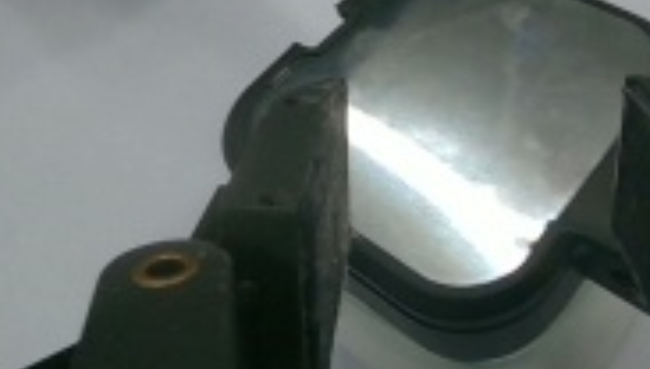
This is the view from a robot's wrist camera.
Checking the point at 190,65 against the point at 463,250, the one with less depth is the point at 463,250.
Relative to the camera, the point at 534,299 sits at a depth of 12.6 cm.
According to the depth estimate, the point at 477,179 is 14.1 cm from the camera.
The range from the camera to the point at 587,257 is 12.9 cm.
